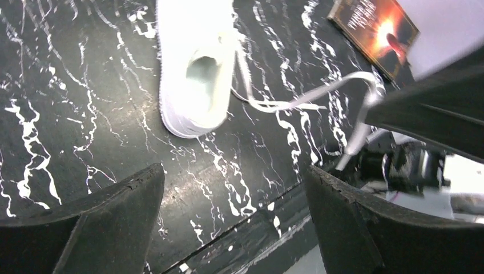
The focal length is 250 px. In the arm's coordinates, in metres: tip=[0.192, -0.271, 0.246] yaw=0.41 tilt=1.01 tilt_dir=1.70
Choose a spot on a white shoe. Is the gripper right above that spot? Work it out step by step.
White shoe: pixel (197, 37)
Going straight down, the gripper lands at: (171, 162)
Gap right in the picture ~ 0.015 m
Gap up in the picture ~ 0.155 m
Picture right, in the arm's axes = (cos(yaw), sin(yaw)) = (cos(0.41), sin(0.41)) = (0.917, 0.399)
Picture up, in the arm's axes = (-sin(yaw), cos(yaw)) = (-0.399, 0.917)
Move = gap right * picture right + gap up * picture up = 0.015 * (0.917, 0.399) + 0.155 * (-0.399, 0.917) = (-0.048, 0.148) m
New position = tip + move = (0.192, -0.271) + (-0.048, 0.148) = (0.144, -0.123) m
Distance to move = sqrt((-0.048)**2 + 0.148**2) = 0.156 m
Lined up (within 0.02 m)? 0.156 >= 0.02, so no
